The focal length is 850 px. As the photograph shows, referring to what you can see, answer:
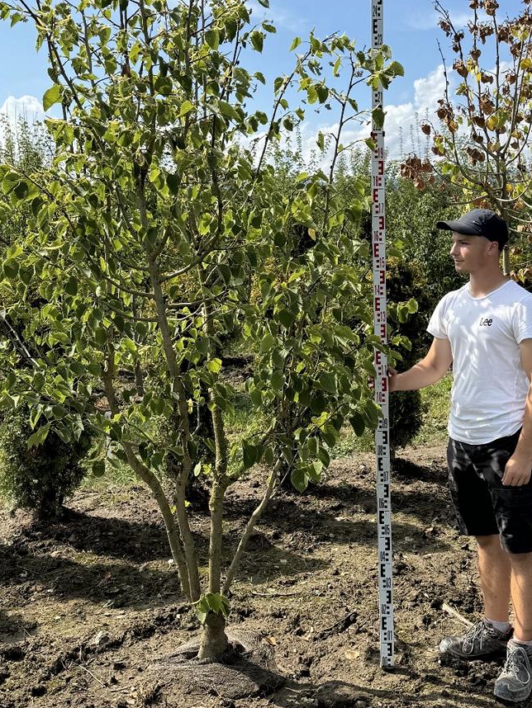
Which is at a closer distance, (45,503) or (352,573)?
(352,573)

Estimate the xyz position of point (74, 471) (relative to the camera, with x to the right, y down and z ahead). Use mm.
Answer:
(-1483, 901, 6708)

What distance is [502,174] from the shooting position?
4.66 meters

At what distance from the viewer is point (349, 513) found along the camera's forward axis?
6887mm

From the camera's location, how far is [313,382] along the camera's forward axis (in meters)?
3.24

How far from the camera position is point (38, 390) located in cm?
355

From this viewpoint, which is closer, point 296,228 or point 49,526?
point 296,228

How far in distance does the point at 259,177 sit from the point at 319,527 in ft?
12.0

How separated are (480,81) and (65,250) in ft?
8.21

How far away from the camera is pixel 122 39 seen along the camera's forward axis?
3.14 metres

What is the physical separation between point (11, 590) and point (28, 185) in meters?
3.36

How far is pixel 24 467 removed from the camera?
261 inches

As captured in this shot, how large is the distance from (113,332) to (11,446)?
3.24m

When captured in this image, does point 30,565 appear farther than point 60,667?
Yes

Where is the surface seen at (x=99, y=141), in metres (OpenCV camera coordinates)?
(-0.64, -0.82, 3.20)

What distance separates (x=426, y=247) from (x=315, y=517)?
10.2 meters

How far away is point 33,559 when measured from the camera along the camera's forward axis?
615 cm

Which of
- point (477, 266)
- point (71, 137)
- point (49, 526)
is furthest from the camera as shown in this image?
point (49, 526)

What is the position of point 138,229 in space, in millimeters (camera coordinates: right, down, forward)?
(-502, -492, 3323)

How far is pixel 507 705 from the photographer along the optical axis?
389cm

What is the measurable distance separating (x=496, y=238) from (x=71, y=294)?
1866 millimetres

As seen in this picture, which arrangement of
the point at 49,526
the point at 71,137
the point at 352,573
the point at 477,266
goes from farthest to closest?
the point at 49,526 → the point at 352,573 → the point at 477,266 → the point at 71,137

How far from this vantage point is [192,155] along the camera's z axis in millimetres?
3263
